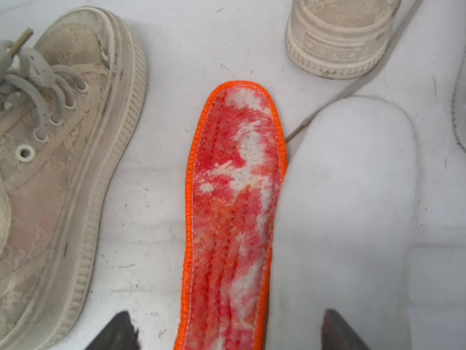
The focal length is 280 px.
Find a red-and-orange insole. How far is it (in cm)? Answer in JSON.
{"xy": [237, 157], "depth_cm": 20.6}
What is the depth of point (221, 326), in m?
0.17
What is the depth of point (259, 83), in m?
0.24
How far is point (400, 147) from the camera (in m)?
0.19
